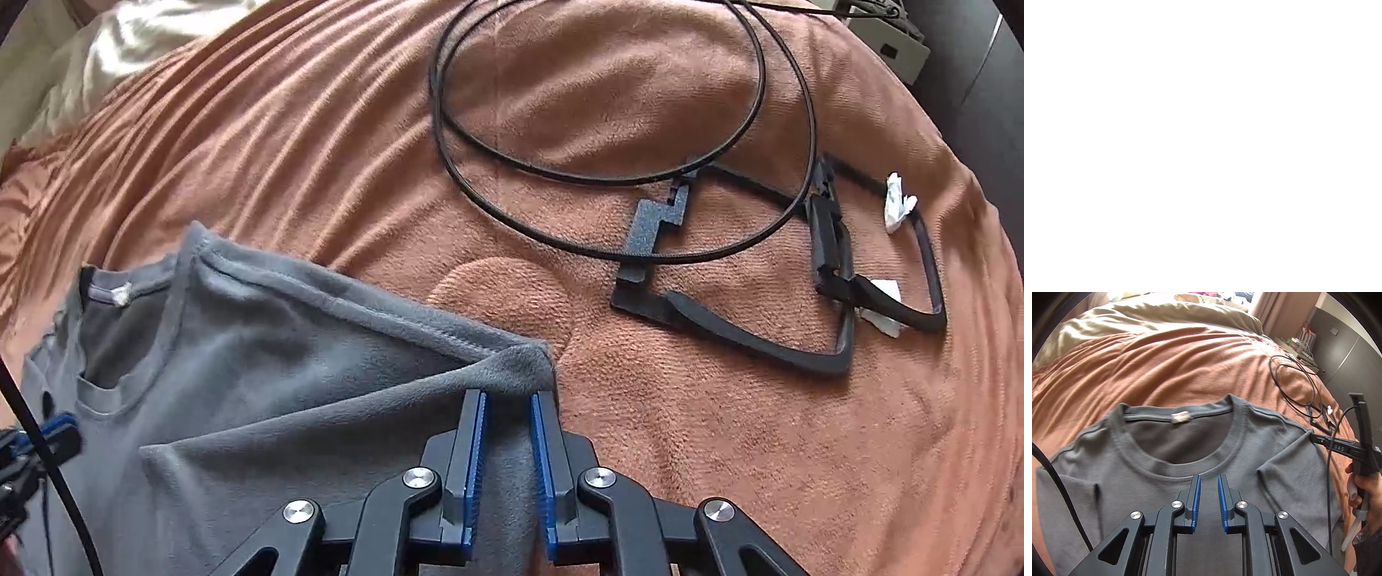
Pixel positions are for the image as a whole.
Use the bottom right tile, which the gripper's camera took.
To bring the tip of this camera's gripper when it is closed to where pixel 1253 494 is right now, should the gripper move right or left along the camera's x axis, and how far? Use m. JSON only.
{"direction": "right", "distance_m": 0.055}

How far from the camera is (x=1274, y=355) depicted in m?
0.30

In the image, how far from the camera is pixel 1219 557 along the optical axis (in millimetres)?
103

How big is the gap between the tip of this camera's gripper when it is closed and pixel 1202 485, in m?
0.02

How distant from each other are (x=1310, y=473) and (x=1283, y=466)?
0.220ft

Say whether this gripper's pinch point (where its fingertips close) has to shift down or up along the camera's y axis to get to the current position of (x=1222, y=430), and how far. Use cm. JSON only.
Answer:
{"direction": "up", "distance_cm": 5.2}

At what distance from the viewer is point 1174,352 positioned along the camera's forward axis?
0.719 ft

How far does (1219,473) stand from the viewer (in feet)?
0.50

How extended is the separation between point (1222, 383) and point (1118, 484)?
22.2cm

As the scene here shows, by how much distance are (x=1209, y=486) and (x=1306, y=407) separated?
32.6 centimetres

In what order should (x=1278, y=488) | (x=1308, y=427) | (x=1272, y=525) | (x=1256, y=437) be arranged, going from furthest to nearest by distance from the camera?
1. (x=1308, y=427)
2. (x=1256, y=437)
3. (x=1278, y=488)
4. (x=1272, y=525)

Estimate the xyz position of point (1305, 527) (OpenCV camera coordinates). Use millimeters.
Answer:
(145, 125, 130)

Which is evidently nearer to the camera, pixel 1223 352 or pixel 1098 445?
pixel 1098 445

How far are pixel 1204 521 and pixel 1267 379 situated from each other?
0.976ft

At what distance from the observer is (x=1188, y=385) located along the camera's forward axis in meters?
0.20

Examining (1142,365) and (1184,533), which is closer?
(1184,533)

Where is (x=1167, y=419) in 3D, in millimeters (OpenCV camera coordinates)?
(-53, -31, 170)

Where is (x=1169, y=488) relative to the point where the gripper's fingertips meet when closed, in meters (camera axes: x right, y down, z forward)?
(-0.040, 0.012, 0.001)

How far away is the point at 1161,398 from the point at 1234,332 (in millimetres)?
442

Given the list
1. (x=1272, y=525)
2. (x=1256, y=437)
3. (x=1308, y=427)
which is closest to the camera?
(x=1272, y=525)

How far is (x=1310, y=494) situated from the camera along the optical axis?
0.524ft

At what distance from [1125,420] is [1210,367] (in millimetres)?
179

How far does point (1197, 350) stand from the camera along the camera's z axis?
23.0 centimetres

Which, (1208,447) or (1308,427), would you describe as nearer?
(1208,447)

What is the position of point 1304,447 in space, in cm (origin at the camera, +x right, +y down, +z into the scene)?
(18.3, 0.8, 20.6)

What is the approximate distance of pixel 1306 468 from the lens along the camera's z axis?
18.4 centimetres

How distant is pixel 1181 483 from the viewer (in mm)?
137
